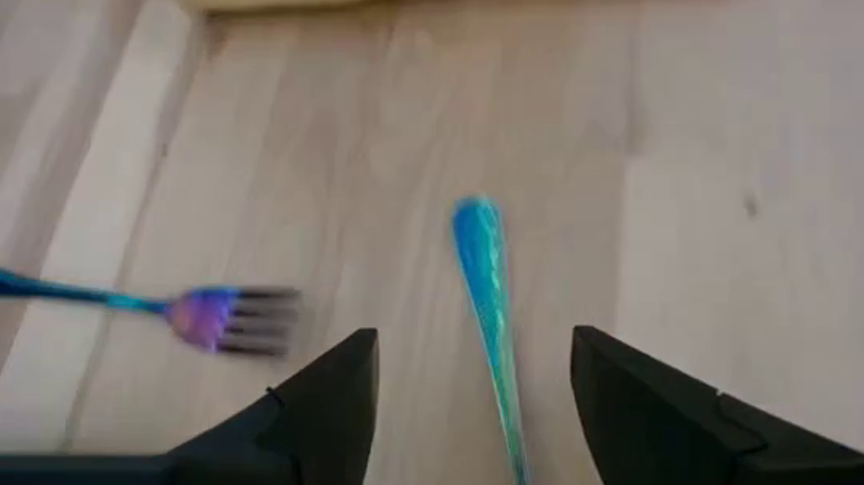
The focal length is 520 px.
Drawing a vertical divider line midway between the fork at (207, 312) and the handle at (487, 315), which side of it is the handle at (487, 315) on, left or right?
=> right
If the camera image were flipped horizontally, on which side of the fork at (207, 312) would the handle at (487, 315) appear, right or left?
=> left
